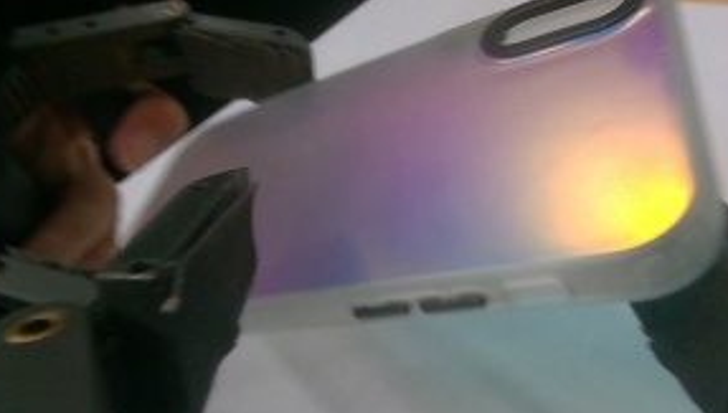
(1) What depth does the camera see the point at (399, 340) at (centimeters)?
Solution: Approximately 28.5 cm.
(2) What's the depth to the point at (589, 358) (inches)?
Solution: Roughly 9.4 in.
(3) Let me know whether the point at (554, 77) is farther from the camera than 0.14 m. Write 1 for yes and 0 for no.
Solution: 0
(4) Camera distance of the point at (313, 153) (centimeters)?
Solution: Estimated at 10.5 cm.
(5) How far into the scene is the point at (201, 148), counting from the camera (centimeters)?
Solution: I'd estimate 17.1 cm.
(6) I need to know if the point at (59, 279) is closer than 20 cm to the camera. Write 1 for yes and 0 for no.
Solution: 1
